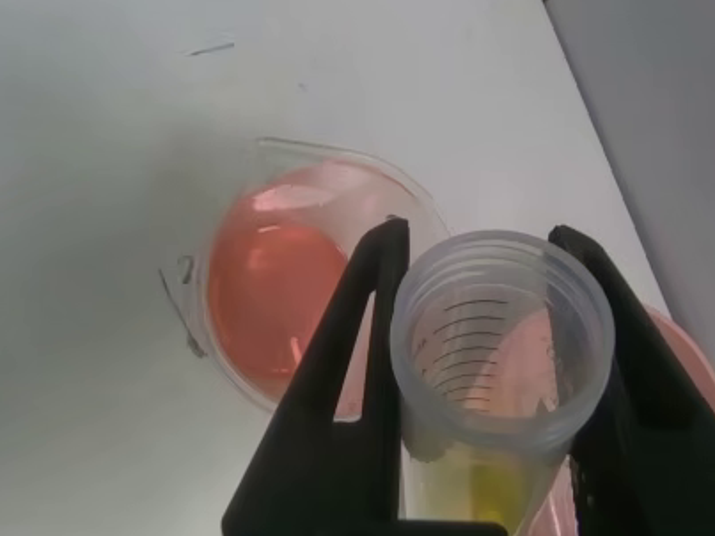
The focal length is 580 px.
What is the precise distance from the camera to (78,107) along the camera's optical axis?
0.25m

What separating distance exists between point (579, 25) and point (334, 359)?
0.30 metres

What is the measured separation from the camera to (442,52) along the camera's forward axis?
30.6cm

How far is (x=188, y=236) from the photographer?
0.26 metres

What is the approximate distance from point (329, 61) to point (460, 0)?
0.09m

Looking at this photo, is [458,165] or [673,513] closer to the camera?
[673,513]

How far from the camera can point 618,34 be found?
0.29 metres

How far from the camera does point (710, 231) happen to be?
0.29 metres

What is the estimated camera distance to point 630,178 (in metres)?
0.32

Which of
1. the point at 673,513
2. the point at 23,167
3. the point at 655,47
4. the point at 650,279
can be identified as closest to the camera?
the point at 673,513

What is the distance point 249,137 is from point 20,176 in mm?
91

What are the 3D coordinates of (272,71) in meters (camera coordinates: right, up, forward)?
(-0.039, 0.092, 0.277)

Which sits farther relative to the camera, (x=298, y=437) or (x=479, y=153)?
(x=479, y=153)

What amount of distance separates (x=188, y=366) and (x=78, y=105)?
0.12m

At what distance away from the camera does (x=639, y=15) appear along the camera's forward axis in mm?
276

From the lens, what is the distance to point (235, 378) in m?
0.26

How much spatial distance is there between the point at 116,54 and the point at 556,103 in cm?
22.8

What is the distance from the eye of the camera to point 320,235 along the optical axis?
0.28m

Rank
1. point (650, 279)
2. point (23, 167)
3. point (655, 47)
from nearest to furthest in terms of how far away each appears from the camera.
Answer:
1. point (23, 167)
2. point (655, 47)
3. point (650, 279)

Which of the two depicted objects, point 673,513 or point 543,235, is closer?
point 673,513

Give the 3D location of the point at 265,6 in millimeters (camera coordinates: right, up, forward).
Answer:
(-43, 124, 280)

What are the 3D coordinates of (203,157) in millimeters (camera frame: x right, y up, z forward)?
(-67, 49, 264)

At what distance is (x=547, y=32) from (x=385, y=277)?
284mm
